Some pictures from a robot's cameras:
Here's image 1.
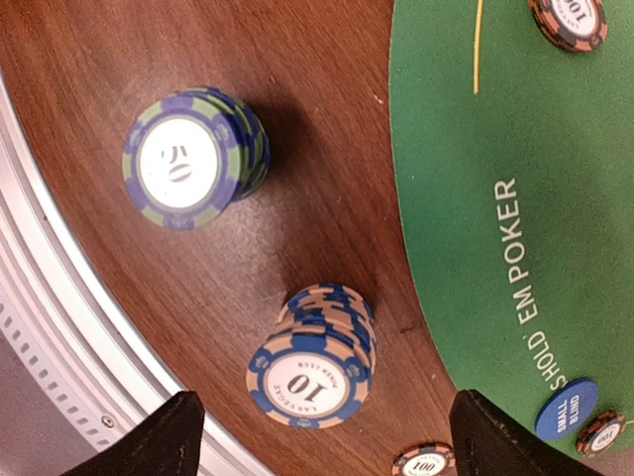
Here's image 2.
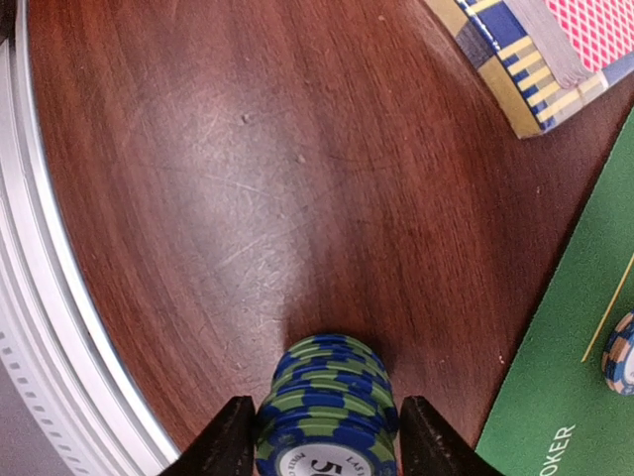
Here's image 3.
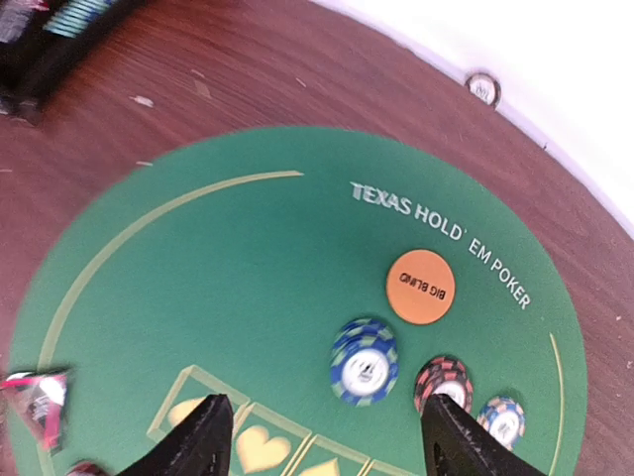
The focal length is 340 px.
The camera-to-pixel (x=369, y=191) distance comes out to 9.0 in.
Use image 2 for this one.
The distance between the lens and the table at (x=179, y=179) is 4.4 in.
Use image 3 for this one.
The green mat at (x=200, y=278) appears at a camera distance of 7.9 in.
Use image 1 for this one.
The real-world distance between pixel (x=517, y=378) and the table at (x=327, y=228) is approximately 5.1 in.
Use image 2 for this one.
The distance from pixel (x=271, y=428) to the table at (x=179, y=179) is 3.4 in.
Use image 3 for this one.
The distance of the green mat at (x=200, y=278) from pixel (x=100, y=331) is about 3.1 in.
